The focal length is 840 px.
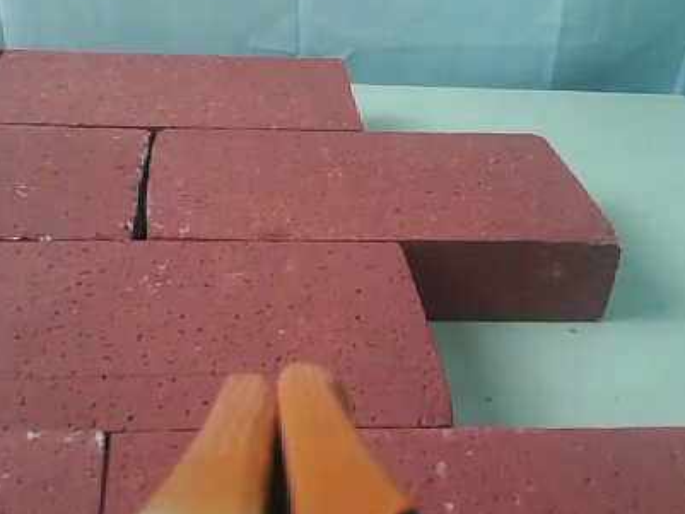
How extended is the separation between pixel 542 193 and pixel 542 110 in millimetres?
238

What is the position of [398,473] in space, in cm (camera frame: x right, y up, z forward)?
(1.8, -7.2, 28.7)

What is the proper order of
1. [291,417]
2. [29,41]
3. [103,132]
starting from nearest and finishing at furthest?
[291,417] < [103,132] < [29,41]

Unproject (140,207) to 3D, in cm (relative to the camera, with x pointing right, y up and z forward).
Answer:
(-10.2, 2.5, 41.8)

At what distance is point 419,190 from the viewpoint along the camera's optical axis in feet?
1.473

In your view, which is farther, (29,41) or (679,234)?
(29,41)

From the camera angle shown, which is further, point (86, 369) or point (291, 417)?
point (86, 369)

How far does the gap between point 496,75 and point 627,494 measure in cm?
50.6

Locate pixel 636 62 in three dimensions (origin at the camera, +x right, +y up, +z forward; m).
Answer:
(0.253, 0.169, 0.745)

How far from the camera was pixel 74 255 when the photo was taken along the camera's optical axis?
1.220ft

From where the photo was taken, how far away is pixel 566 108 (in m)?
0.682

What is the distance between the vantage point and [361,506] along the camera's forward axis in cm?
8.3

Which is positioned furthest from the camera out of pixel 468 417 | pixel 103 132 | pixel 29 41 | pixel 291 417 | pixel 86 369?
pixel 29 41

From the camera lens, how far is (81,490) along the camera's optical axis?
0.267 meters

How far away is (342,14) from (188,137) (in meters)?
0.272

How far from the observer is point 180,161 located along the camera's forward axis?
452 mm

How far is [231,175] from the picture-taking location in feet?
1.454

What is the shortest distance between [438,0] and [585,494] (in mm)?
498

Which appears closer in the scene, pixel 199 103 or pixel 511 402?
pixel 511 402

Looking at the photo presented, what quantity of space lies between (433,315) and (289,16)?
35.5 cm

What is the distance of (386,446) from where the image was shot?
0.968 feet

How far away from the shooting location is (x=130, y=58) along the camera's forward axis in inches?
22.12

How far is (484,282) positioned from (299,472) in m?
0.348
